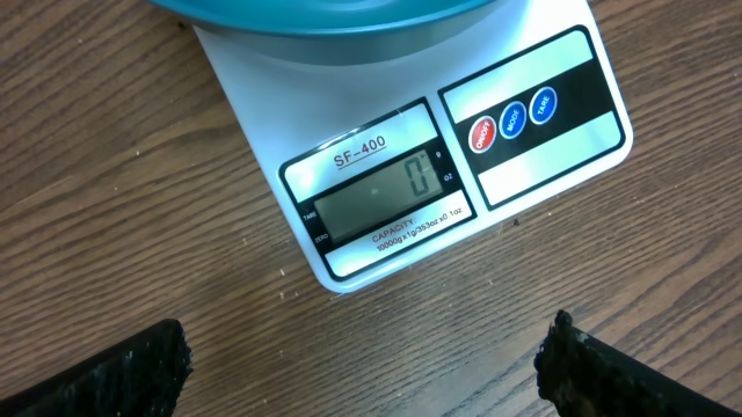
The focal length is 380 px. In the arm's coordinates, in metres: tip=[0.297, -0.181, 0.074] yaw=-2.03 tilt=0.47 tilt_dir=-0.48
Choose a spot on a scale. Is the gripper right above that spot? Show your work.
Scale: at (545, 174)
Going straight down, the gripper lands at: (369, 289)
Gap right in the picture ≈ 0.076 m
Gap up in the picture ≈ 0.051 m
Picture right, in the arm's axes = (cos(yaw), sin(yaw)) = (cos(-2.03), sin(-2.03)) = (-0.443, -0.896)
Picture up, in the arm's axes = (-sin(yaw), cos(yaw)) = (0.896, -0.443)
Move = gap right × picture right + gap up × picture up = 0.076 × (-0.443, -0.896) + 0.051 × (0.896, -0.443) = (0.012, -0.091) m
Goal = tip + move = (0.297, -0.181) + (0.012, -0.091) = (0.309, -0.272) m
Distance to move = √(0.012² + (-0.091)²) = 0.092 m
Lined up (within 0.02 m)? 0.092 ≥ 0.02, so no
